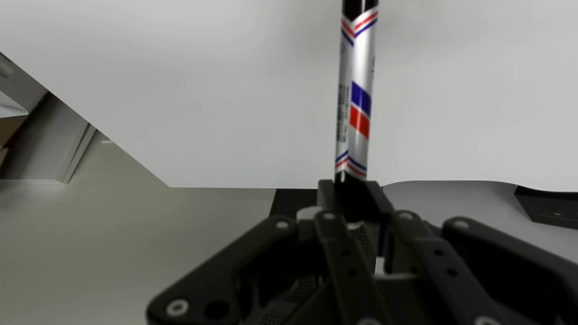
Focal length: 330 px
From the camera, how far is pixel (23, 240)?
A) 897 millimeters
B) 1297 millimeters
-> B
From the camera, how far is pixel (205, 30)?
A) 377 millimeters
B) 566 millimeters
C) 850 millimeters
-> A
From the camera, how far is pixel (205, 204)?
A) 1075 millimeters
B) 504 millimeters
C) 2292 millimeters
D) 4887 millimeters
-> A
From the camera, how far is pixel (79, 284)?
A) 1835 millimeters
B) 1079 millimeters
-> B
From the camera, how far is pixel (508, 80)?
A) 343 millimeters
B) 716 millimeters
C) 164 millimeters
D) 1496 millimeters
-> A
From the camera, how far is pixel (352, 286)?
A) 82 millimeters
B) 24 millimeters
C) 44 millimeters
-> A
